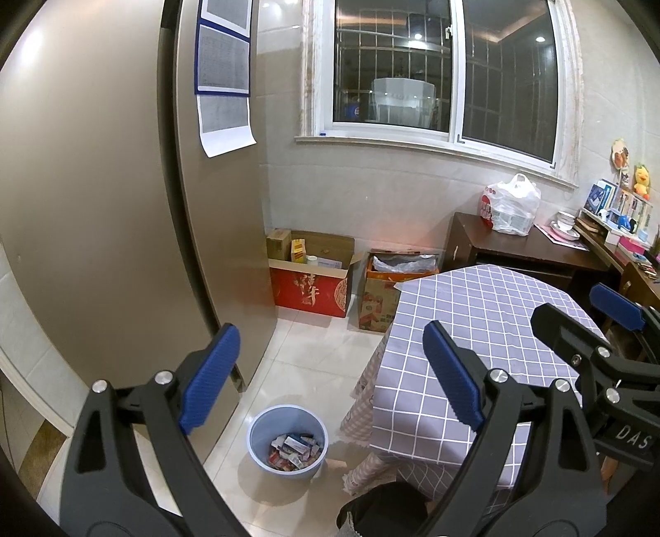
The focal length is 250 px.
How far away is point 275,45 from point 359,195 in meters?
0.925

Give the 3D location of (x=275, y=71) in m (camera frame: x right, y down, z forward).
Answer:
(-0.285, -0.925, 1.019)

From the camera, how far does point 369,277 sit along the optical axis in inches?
45.85

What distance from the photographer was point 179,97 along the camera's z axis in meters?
0.420

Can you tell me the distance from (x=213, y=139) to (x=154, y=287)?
1.343 ft

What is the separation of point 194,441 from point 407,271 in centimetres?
110.9

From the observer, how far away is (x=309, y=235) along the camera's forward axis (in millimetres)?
1425

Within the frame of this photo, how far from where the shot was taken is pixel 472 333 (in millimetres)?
393

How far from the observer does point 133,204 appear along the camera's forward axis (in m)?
0.385

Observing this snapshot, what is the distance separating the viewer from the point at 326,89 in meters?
1.118

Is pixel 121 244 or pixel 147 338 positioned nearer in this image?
pixel 121 244

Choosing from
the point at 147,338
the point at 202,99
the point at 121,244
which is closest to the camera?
the point at 121,244

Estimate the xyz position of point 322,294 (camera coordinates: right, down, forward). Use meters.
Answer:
(-0.052, 0.202, 1.333)

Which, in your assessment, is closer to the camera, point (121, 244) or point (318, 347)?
point (121, 244)

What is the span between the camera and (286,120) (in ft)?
3.759

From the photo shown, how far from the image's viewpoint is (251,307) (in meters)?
0.993

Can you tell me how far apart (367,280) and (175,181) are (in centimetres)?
89.0

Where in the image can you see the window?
(432, 70)
